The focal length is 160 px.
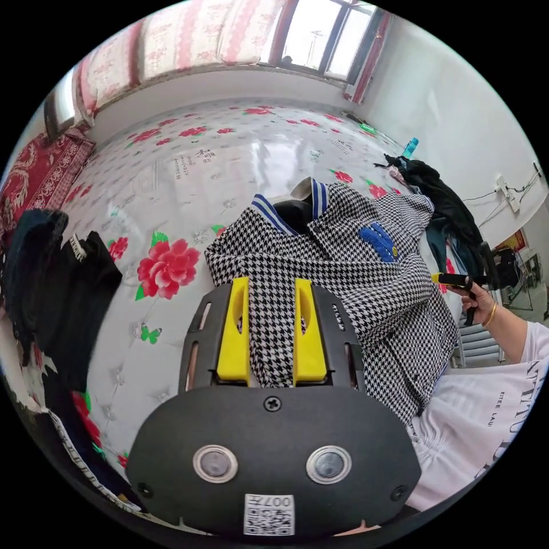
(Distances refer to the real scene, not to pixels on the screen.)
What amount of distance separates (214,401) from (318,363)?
0.047 metres

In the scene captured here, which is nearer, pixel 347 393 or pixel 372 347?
pixel 347 393

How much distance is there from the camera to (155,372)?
7.72 inches

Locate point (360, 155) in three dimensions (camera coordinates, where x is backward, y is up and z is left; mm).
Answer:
(-611, 639, -426)

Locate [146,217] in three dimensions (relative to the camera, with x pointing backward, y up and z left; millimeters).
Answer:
(-294, 151, 315)

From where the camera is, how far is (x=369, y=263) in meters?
0.278

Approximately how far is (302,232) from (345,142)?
0.834 m

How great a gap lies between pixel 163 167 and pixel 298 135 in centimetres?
60.4

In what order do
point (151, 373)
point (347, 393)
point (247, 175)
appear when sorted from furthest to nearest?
point (247, 175) > point (151, 373) > point (347, 393)

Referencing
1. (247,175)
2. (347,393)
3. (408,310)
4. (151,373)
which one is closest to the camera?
(347,393)

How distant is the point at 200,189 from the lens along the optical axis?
34.7 cm

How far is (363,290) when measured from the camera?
26.3 centimetres

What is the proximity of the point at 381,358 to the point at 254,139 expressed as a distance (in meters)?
0.796

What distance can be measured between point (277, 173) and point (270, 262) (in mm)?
327

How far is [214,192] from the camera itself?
34.8cm

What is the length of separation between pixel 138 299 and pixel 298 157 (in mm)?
624

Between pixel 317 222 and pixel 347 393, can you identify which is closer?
pixel 347 393

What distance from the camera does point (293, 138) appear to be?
54.8 cm

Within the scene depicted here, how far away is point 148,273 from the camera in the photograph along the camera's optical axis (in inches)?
10.01

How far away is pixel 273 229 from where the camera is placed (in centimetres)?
29.1

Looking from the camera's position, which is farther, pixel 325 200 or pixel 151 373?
pixel 325 200

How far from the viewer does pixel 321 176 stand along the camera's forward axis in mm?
440

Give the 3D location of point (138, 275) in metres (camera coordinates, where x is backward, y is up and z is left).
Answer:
(-0.248, 0.010, 0.275)
